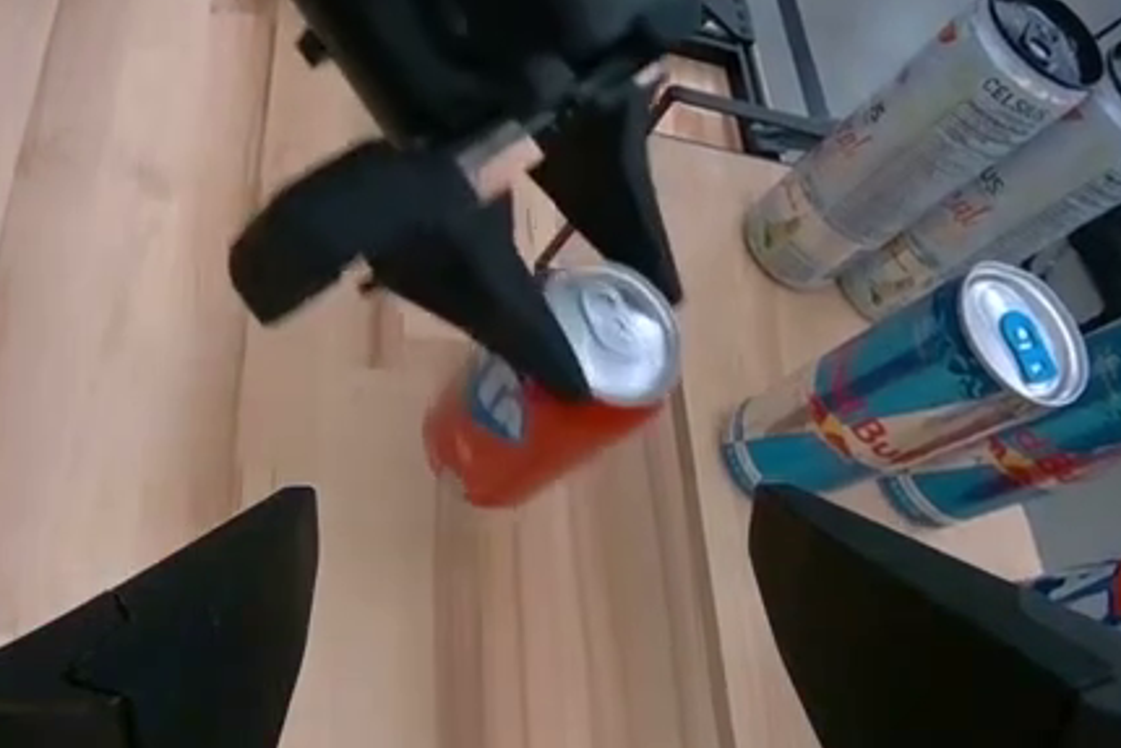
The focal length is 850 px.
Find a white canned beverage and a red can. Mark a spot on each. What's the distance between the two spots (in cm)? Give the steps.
White canned beverage: pixel (1007, 66), depth ≈ 31.4 cm
Red can: pixel (509, 439), depth ≈ 31.1 cm
Offset across the image ≈ 23.4 cm
Depth offset = 31.4 - 31.1 = 0.3 cm
Total distance = √(offset across the image² + depth offset²) = √(23.4² + 0.3²) = 23.4 cm
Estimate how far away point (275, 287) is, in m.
0.234
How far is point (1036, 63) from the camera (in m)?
0.316
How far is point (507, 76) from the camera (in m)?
0.247
